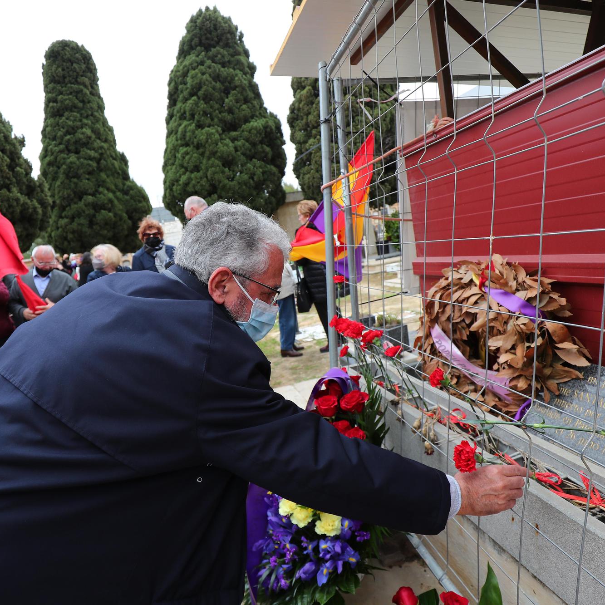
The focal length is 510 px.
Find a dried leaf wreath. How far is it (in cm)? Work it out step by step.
Position in the image: (500, 332)
Edges: (429, 291), (580, 376)
Size in the image = √((580 − 429)² + (376 − 291)²) = 173 px
True size ≈ 55.0 cm
Distance = focal length × true size / size in the image = 510 × 55.0 / 173 = 162.1 cm
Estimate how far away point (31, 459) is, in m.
1.020
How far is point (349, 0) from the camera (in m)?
2.335
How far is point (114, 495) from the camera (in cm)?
105.4
